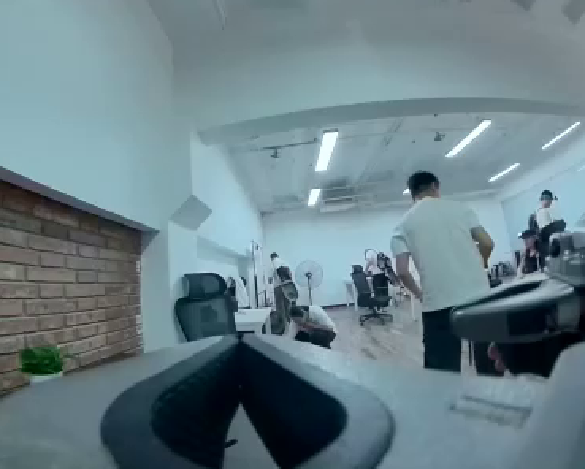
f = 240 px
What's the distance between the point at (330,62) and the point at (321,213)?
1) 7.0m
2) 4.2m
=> 2
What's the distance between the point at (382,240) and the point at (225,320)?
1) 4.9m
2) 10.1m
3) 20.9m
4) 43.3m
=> 1
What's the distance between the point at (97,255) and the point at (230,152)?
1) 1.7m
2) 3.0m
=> 2
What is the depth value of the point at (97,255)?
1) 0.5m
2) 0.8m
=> 2
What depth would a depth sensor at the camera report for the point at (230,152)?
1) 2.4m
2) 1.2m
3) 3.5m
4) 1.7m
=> 3
